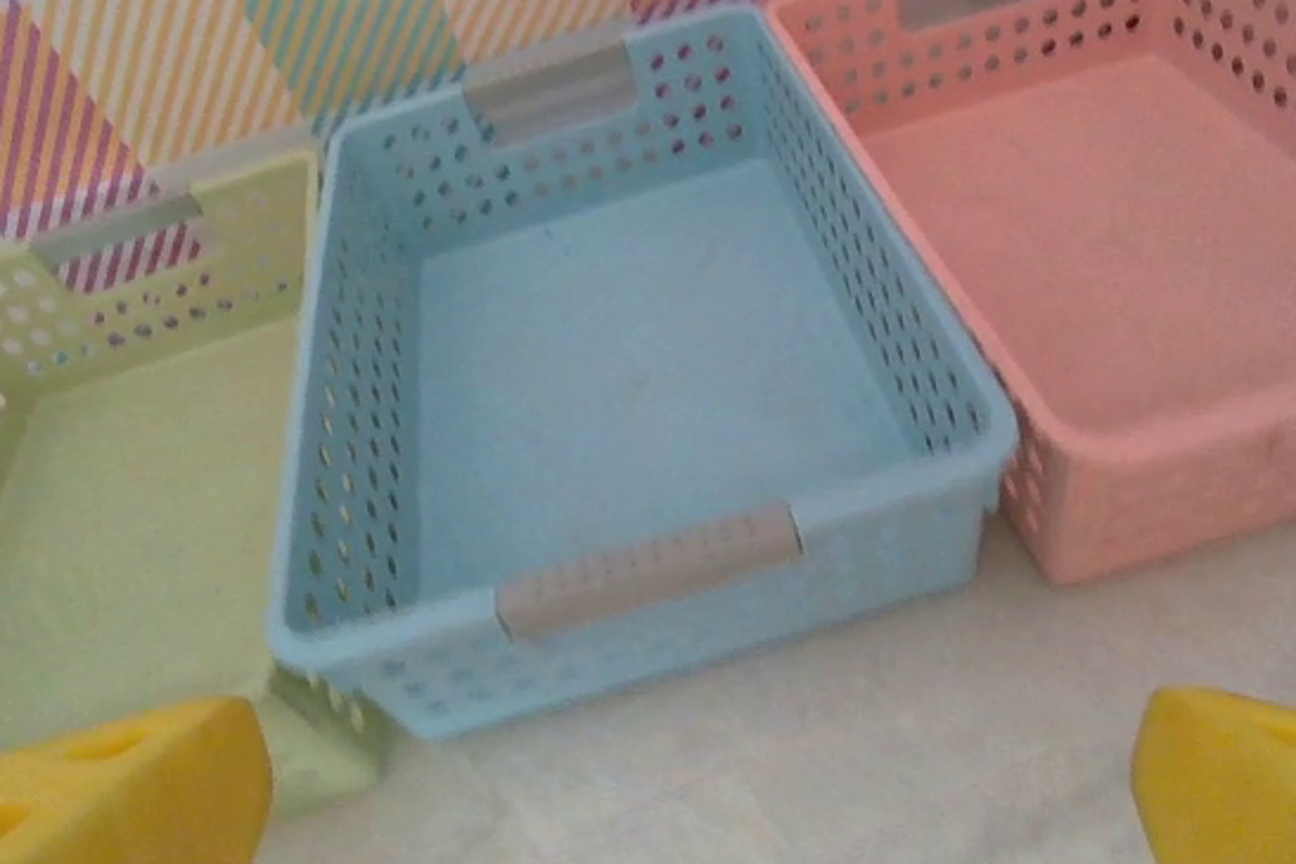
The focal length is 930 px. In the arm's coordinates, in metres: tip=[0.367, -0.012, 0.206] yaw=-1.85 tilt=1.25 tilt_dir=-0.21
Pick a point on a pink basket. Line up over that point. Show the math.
Pink basket: at (1164, 169)
Spot straight below the gripper: below the image
Error right in the image ~ 0.183 m
Error up in the image ~ 0.326 m
Image right, in the arm's axes = (cos(yaw), sin(yaw)) = (cos(-1.85), sin(-1.85)) = (-0.276, -0.961)
Image up, in the arm's axes = (-sin(yaw), cos(yaw)) = (0.961, -0.276)
Move = error right * image right + error up * image up = 0.183 * (-0.276, -0.961) + 0.326 * (0.961, -0.276) = (0.263, -0.266) m
Goal = tip + move = (0.367, -0.012) + (0.263, -0.266) = (0.630, -0.278) m
Distance to move = sqrt(0.263**2 + (-0.266)**2) = 0.374 m
Lined up before the move (within 0.02 m)? 0.374 >= 0.02, so no
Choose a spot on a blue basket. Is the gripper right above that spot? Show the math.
Blue basket: at (650, 413)
Spot straight below the gripper: below the image
Error right in the image ~ -0.055 m
Error up in the image ~ 0.224 m
Image right, in the arm's axes = (cos(yaw), sin(yaw)) = (cos(-1.85), sin(-1.85)) = (-0.276, -0.961)
Image up, in the arm's axes = (-sin(yaw), cos(yaw)) = (0.961, -0.276)
Move = error right * image right + error up * image up = -0.055 * (-0.276, -0.961) + 0.224 * (0.961, -0.276) = (0.230, -0.009) m
Goal = tip + move = (0.367, -0.012) + (0.230, -0.009) = (0.597, -0.021) m
Distance to move = sqrt(0.230**2 + (-0.009)**2) = 0.230 m
Lined up (within 0.02 m)? 0.230 >= 0.02, so no
